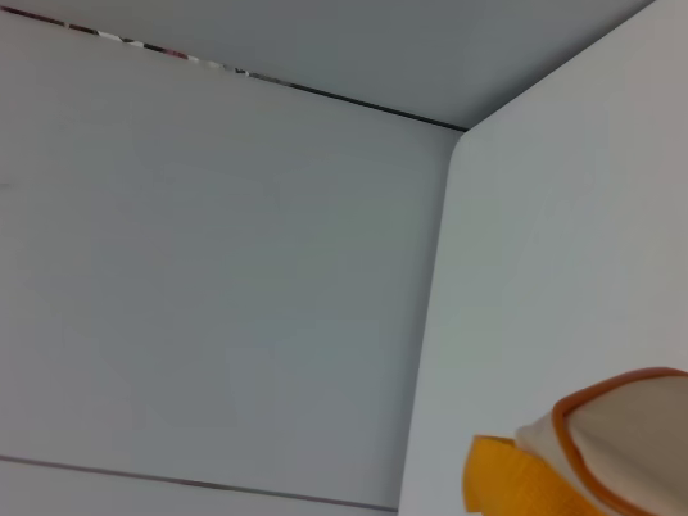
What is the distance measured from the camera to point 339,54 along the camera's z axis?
2.305 feet

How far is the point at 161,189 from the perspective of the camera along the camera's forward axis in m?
0.764

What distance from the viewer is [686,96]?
45.7 centimetres

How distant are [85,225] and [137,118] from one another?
0.117 metres

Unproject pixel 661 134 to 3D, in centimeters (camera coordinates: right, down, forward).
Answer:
(19.3, -7.5, 47.4)

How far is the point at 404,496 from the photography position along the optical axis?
0.767 m

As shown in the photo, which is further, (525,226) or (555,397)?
(525,226)

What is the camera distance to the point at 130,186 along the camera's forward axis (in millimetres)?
757

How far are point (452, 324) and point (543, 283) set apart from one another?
0.168 metres

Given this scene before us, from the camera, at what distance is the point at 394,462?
795mm

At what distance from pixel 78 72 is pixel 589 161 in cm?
48.9

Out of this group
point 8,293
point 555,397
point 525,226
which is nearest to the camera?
point 555,397

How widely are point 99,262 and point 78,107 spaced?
15.2 centimetres

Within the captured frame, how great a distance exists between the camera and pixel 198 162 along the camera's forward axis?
2.546 feet

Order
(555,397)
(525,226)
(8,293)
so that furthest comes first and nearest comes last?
(8,293) > (525,226) > (555,397)

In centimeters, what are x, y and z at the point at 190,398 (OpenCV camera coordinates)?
(-14.7, 13.5, 75.0)

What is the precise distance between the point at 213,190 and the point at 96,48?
17.7cm

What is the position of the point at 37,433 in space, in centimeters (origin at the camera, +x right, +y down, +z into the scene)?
(-27.7, 15.8, 71.2)

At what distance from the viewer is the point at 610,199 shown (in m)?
0.515

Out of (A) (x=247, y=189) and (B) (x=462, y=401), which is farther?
(A) (x=247, y=189)

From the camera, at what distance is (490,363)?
2.106ft

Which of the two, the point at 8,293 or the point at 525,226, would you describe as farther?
the point at 8,293

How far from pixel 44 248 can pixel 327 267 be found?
273 millimetres
